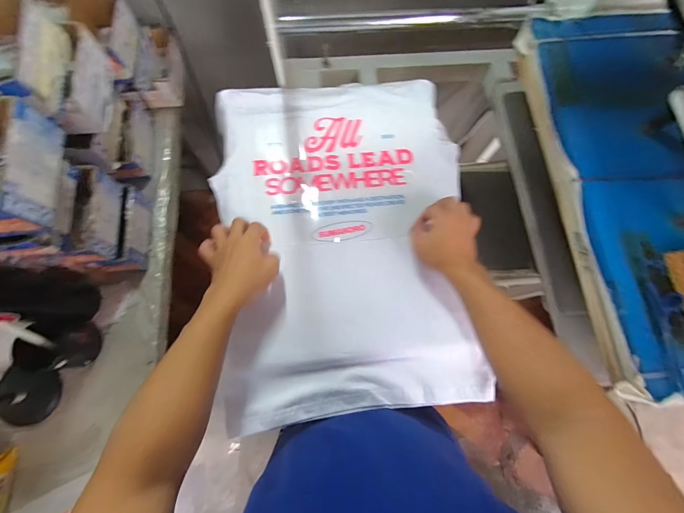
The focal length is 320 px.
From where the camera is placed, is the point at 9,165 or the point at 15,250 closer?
the point at 9,165

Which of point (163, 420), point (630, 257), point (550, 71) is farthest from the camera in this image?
point (550, 71)

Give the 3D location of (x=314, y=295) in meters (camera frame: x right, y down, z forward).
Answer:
(-0.046, 0.064, 0.523)

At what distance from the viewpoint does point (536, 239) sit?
1.907 ft

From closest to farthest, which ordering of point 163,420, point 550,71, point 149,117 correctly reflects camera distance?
point 163,420
point 550,71
point 149,117

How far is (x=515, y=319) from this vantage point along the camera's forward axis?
1.267 feet

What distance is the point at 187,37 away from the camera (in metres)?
0.715

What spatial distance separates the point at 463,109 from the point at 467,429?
130.9 cm

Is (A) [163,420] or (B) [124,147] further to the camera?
(B) [124,147]

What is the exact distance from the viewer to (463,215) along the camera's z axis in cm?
48.6

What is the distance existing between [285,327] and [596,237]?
47.1cm

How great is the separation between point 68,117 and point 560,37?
797 millimetres

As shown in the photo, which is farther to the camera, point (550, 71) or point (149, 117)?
point (149, 117)

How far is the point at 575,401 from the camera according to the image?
317 mm

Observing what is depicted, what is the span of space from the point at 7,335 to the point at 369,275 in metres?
0.609

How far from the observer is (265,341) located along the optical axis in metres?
0.499

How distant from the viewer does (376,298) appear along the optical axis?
1.731 ft

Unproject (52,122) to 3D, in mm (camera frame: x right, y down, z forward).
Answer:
(-397, -184, 433)

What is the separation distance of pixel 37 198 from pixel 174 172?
1.175ft

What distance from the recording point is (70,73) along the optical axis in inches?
19.31

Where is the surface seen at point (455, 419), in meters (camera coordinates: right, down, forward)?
(0.480, 0.686, 1.328)

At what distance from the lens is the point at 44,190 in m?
0.413

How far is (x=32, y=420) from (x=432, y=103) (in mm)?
953
